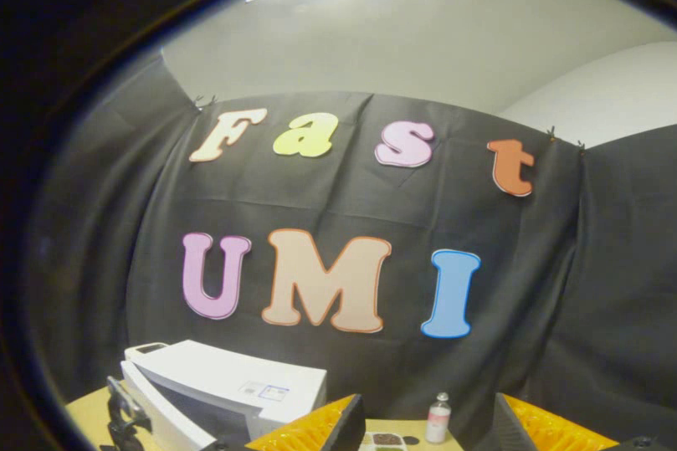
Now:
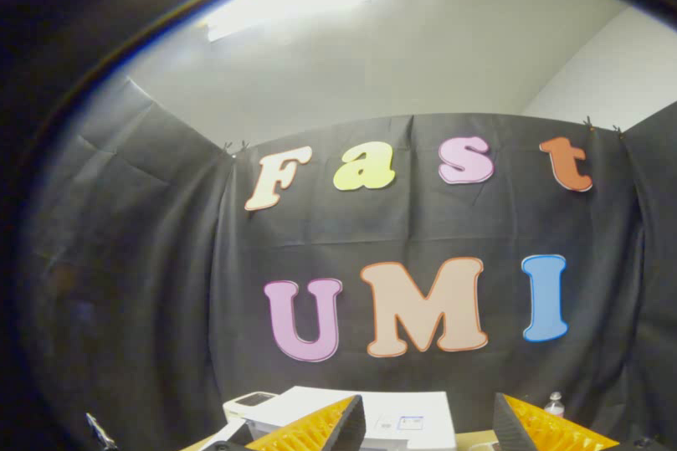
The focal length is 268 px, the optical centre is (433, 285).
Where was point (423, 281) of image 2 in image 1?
[328, 254]
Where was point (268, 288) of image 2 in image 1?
[186, 238]
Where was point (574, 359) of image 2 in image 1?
[472, 363]
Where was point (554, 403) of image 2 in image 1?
[440, 404]
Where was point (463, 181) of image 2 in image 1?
[395, 164]
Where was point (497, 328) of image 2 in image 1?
[394, 316]
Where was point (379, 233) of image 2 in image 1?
[299, 200]
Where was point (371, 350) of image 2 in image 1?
[266, 315]
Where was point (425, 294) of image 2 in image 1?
[327, 268]
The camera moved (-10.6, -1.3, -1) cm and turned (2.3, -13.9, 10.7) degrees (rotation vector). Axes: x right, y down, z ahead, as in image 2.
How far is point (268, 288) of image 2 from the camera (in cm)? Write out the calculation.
Match in image 1: (186, 238)
Lens distortion: too large to triangulate
Depth by eye ≈ 79.3 cm
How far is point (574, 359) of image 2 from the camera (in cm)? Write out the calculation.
Match in image 1: (472, 363)
Lens distortion: too large to triangulate
Depth by eye ≈ 80.4 cm
